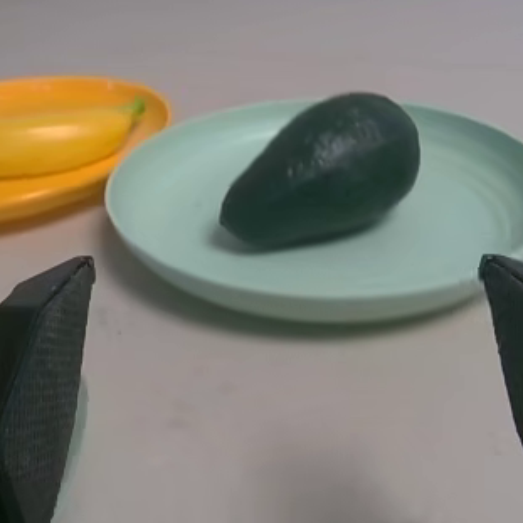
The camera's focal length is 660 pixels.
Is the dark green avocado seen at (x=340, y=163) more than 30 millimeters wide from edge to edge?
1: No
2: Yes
2

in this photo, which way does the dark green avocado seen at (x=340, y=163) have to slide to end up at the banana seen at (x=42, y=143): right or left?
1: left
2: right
1

